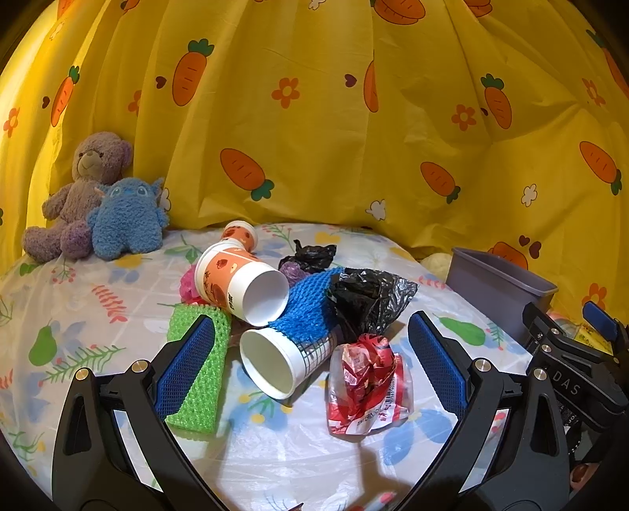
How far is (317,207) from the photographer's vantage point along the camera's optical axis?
60.0cm

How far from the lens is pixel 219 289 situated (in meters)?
0.203

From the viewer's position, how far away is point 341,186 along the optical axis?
1.824 ft

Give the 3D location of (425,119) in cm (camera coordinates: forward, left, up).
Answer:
(56.6, -33.3, 38.2)

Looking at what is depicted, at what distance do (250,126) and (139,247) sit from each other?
0.381 meters

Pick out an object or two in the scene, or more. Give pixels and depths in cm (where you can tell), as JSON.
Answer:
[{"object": "crumpled red wrapper", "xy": [367, 386], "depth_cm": 15.7}, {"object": "green mesh sleeve", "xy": [198, 377]}, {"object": "black plastic bag", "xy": [369, 295], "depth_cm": 21.7}, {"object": "worktop", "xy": [117, 283], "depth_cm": 30.5}, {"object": "white paper cup", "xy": [274, 361], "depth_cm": 18.5}, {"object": "orange printed cup", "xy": [240, 284], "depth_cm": 19.0}]

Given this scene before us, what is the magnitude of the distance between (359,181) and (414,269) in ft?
0.779

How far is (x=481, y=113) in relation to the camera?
0.506m

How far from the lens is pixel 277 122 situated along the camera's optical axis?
525mm

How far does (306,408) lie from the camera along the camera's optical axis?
0.604ft

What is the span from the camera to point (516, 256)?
0.511 metres

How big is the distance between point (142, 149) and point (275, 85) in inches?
14.41

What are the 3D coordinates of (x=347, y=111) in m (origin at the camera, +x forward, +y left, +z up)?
(0.457, -0.078, 0.303)

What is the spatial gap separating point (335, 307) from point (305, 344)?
0.170ft

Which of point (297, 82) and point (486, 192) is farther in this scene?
point (486, 192)

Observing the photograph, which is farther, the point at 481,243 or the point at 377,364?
the point at 481,243

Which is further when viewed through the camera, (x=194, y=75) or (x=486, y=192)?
(x=486, y=192)

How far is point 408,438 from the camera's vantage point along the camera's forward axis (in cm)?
15.1
